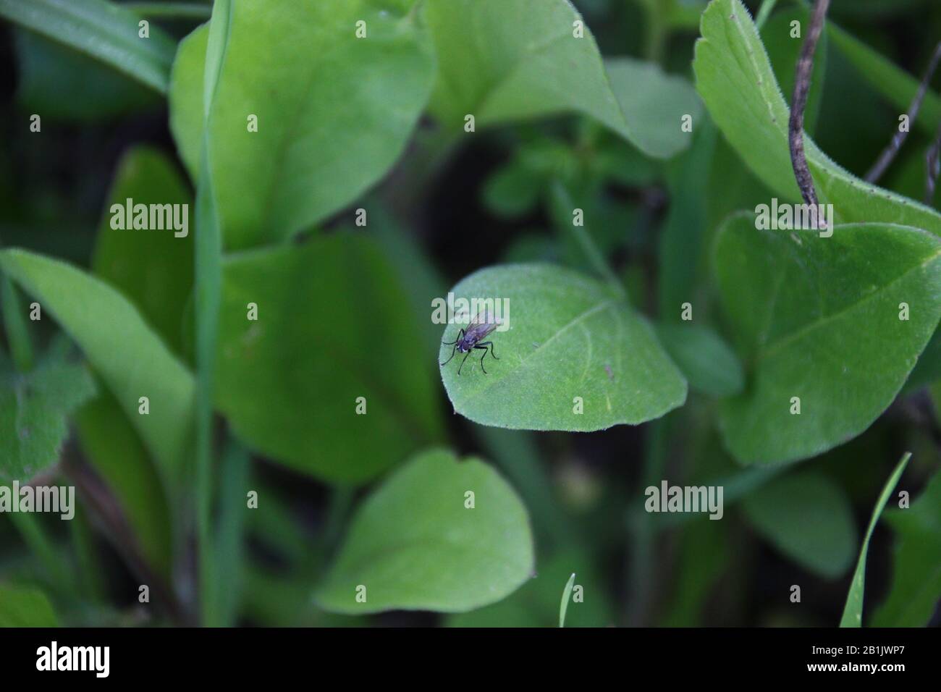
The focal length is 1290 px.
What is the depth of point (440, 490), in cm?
16.7
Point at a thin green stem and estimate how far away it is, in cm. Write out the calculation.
Pixel: (585, 240)
Endpoints: (552, 185), (622, 297)
Span in pixels = √((622 - 552)² + (297 - 185)²) = 132 px
Physical span ≈ 1.7 cm
Depth = focal length · physical span / span in pixels = 1290 · 1.7 / 132 = 16.6 cm
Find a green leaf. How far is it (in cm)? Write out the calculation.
Pixel: (323, 359)
Endpoints: (271, 250), (378, 472)
Span in pixels = √((378 - 271)² + (472 - 250)²) = 246 px
Physical span ≈ 3.5 cm
Depth = focal length · physical span / span in pixels = 1290 · 3.5 / 246 = 18.4 cm
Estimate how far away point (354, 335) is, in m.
0.18
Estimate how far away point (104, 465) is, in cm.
18.9
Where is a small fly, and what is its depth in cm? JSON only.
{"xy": [474, 339], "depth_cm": 14.0}
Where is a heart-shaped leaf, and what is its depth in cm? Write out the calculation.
Pixel: (558, 355)
Endpoints: (445, 328), (684, 384)
Span in pixels = √((684 - 445)² + (384 - 328)²) = 245 px
Physical span ≈ 2.7 cm
Depth = focal length · physical span / span in pixels = 1290 · 2.7 / 245 = 14.2 cm
